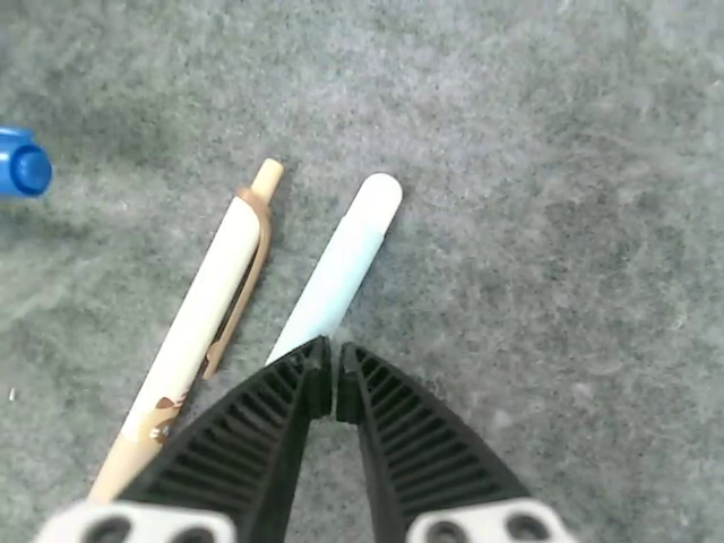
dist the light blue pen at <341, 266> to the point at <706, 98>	11.4 cm
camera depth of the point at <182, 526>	7.0 cm
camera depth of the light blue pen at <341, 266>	12.9 cm
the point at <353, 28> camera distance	14.6 cm
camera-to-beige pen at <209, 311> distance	12.8 cm
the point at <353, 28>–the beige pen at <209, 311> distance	8.9 cm
